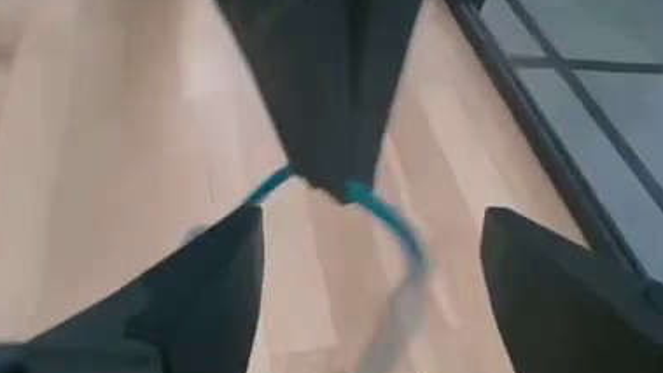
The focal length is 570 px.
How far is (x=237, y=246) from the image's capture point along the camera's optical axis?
87 millimetres

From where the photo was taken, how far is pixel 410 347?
0.393m

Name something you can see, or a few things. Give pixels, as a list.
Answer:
- blue band (399, 230)

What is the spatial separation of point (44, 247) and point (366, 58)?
1.113 feet

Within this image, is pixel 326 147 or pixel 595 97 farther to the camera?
pixel 595 97

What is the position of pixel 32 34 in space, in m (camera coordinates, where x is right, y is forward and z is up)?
(-0.274, 0.503, 0.140)

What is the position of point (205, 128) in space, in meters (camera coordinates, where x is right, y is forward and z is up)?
(-0.107, 0.479, 0.050)

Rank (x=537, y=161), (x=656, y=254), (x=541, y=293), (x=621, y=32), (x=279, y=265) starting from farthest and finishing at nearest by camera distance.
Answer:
1. (x=621, y=32)
2. (x=656, y=254)
3. (x=537, y=161)
4. (x=279, y=265)
5. (x=541, y=293)

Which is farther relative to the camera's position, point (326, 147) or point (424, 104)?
point (424, 104)

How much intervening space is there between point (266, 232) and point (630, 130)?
2169 mm

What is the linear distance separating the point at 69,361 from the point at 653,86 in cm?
284.8

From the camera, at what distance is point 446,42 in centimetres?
66.0

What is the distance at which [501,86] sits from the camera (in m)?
0.617

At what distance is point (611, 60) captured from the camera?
2.546m

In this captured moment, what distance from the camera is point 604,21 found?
278.1 centimetres

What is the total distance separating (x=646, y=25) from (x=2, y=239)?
3.200 meters

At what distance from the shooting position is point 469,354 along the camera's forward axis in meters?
0.401

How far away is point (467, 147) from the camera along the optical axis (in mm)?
545
